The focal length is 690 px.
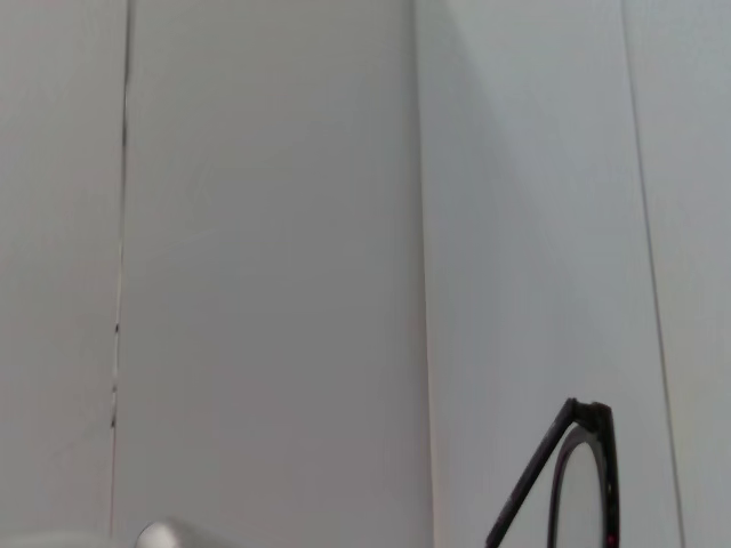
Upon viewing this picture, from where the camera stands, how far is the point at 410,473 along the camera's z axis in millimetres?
860

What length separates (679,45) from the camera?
53.2cm

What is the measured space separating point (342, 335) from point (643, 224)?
1.305 feet

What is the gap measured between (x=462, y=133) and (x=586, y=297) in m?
0.293

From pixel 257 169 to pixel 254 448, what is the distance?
1.060ft

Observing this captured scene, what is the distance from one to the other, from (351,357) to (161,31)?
0.436 metres

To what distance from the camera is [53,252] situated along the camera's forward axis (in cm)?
72.4

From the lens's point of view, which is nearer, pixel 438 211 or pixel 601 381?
pixel 601 381

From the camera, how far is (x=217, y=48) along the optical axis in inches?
31.99

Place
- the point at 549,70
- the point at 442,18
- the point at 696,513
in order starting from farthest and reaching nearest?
the point at 442,18
the point at 549,70
the point at 696,513

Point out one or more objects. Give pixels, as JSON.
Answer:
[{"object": "glasses", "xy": [577, 481]}]

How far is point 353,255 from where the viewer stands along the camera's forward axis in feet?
2.830

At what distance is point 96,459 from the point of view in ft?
2.364

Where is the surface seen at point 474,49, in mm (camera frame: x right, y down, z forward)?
(118, -263, 808)

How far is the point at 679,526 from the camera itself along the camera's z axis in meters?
0.519

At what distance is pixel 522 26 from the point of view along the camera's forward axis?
72.3 cm

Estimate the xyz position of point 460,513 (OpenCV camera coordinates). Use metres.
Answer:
(0.103, 0.278, 0.813)
